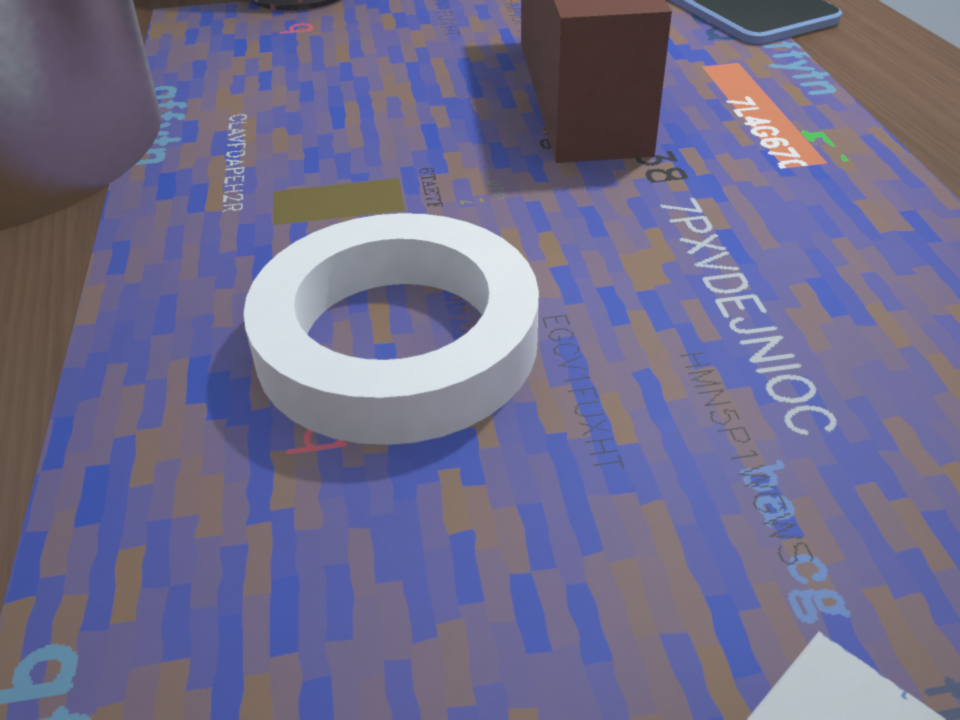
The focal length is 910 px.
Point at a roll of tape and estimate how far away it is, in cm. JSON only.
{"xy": [393, 386], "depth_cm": 31.7}
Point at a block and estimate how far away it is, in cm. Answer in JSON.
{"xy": [597, 74], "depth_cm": 44.1}
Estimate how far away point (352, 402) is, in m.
0.316
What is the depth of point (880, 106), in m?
0.511
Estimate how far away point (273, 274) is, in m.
0.367
